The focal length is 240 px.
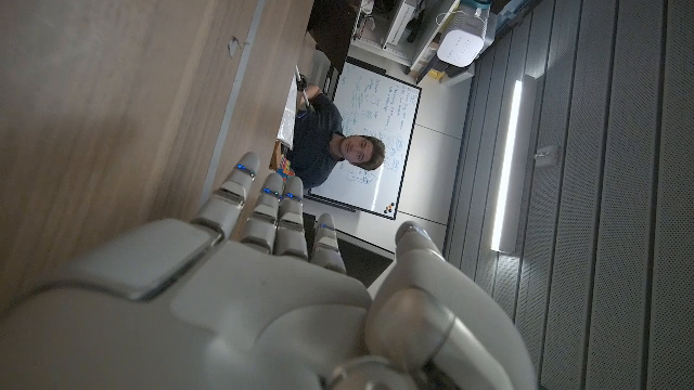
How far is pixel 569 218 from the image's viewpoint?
1353 mm

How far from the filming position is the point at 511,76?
6.834 ft

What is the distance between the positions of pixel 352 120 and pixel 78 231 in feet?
6.860

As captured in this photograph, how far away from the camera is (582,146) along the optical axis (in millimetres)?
1381

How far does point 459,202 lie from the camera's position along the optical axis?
2.328m

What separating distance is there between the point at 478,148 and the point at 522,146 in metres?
0.532

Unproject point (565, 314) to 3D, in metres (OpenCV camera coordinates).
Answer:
(1.164, 0.549, 1.253)

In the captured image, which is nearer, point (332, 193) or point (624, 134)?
point (624, 134)

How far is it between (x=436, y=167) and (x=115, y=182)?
8.480ft

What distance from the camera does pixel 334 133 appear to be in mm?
1499

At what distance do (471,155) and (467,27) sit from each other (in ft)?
3.322

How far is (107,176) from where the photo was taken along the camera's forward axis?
0.412ft

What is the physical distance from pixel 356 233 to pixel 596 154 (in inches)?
66.22

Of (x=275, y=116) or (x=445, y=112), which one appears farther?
(x=445, y=112)

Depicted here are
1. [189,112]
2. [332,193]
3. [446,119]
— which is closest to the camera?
[189,112]

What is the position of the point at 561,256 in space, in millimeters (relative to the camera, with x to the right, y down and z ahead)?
(1223, 286, 1343)

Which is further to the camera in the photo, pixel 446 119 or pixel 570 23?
pixel 446 119

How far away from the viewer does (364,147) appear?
1.366 m

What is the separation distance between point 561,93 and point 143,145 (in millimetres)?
2227

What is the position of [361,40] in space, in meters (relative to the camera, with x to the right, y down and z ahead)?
(0.179, -1.361, 2.208)

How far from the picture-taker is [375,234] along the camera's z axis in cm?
232.6

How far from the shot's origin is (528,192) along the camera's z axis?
5.388 feet

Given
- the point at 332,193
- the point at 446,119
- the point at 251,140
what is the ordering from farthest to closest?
the point at 446,119 > the point at 332,193 > the point at 251,140
